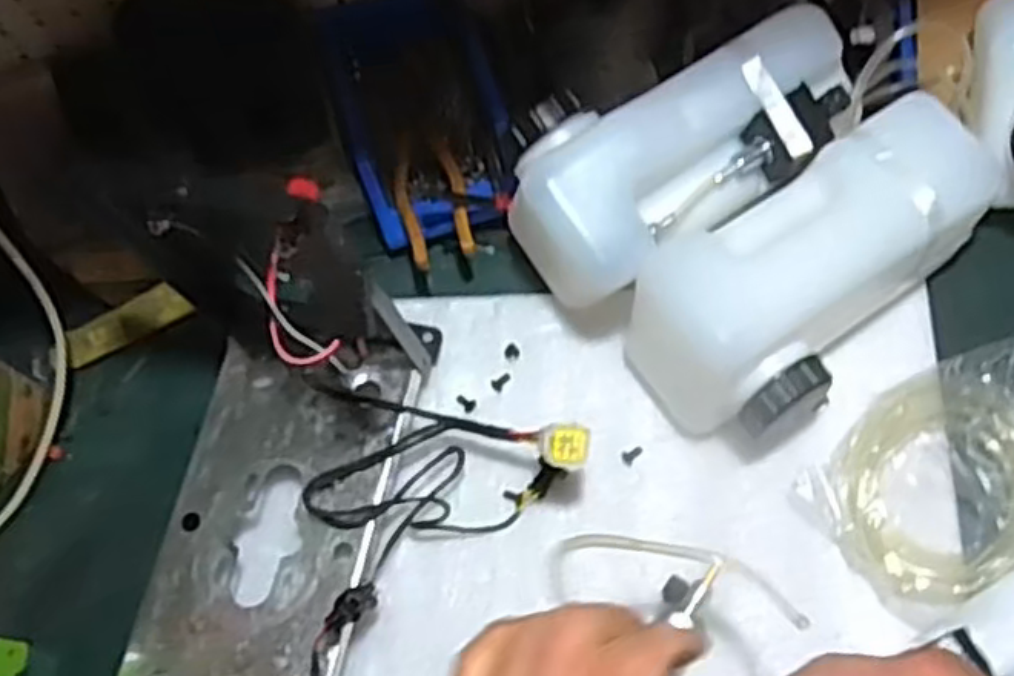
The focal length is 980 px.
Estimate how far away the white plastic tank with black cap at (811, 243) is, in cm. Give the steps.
Endpoints: (650, 397), (954, 113)
True span ~ 28.4 cm
Span in pixels = sqrt((954 - 650)**2 + (397 - 113)**2) = 416 px
Distance from the camera = focal length * true span / span in pixels = 980 * 28.4 / 416 = 66.9 cm
